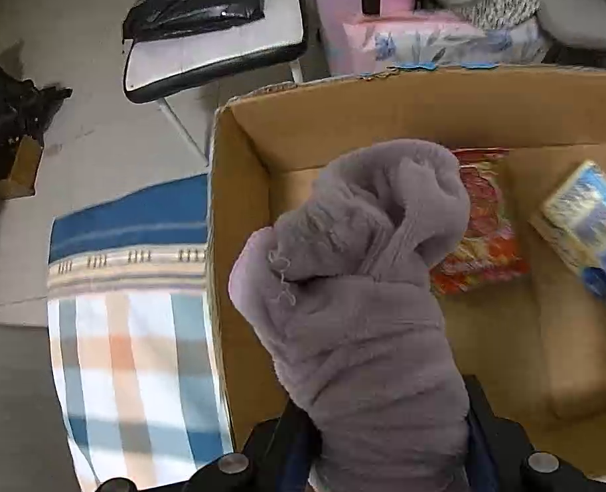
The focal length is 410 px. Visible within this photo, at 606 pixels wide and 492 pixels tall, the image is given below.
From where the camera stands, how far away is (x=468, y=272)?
0.261m

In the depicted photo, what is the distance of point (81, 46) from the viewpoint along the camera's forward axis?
1.475 metres

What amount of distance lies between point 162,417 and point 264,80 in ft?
3.706

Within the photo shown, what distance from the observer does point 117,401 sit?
0.305m

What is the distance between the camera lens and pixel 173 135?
48.35 inches

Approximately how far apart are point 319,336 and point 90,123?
1552 millimetres

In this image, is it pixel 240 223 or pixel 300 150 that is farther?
pixel 300 150

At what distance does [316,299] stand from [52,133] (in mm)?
1698

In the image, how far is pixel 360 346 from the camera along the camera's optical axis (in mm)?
88

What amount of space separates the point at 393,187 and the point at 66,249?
37.5 cm

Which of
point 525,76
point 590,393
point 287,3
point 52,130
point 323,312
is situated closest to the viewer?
point 323,312

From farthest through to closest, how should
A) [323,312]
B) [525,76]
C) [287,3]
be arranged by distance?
[287,3] > [525,76] > [323,312]

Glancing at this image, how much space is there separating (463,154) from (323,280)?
23.0cm

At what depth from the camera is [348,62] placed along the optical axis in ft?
2.971

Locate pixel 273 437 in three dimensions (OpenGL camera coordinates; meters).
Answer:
(-0.008, -0.043, -0.085)

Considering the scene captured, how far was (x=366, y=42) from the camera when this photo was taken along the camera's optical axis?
31.22 inches

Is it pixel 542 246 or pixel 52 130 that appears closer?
pixel 542 246

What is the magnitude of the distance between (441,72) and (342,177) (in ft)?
0.527

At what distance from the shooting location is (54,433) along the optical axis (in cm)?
57.8

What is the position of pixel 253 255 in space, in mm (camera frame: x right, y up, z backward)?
(-12, -2, -98)

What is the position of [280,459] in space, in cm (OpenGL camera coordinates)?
(-0.6, -4.4, -7.7)

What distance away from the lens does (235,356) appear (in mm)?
211

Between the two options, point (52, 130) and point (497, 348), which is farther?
point (52, 130)
